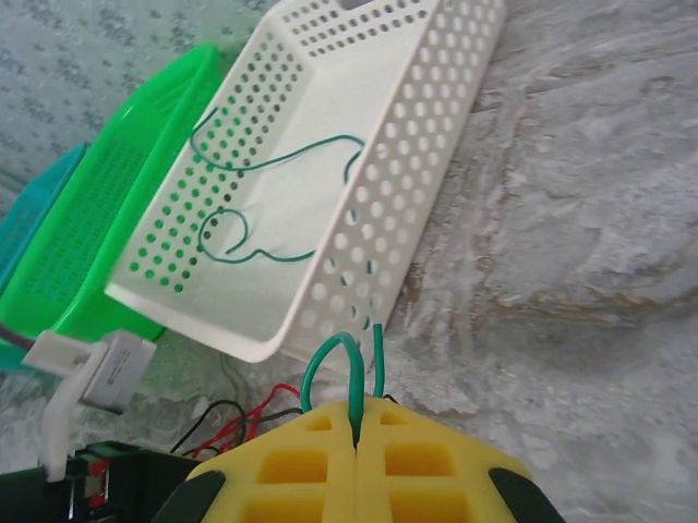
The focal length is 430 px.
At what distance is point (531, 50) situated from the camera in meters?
0.31

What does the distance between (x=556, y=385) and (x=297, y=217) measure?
25.2 centimetres

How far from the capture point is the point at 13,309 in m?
0.49

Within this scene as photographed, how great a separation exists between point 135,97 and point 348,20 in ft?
1.15

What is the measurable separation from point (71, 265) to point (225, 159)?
283mm

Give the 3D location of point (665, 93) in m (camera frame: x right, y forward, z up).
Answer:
(0.171, 0.229, 0.092)

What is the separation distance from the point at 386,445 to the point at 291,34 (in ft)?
1.59

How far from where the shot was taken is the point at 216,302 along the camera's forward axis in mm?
392

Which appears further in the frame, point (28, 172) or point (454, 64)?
point (28, 172)

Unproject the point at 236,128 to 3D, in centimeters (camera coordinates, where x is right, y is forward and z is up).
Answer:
(-11.7, 43.5, 13.8)

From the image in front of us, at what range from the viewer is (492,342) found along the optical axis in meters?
0.22

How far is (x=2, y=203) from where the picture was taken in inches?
30.24

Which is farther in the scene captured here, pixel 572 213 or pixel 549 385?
pixel 572 213

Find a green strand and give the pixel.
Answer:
(356,376)

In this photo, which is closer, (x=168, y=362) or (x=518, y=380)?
(x=518, y=380)

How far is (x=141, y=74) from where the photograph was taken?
0.59m

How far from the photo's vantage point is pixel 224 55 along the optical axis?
22.00 inches

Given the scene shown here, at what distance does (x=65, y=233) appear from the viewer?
54.6 cm

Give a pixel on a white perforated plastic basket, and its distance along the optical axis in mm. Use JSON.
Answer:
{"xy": [436, 143], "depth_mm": 283}
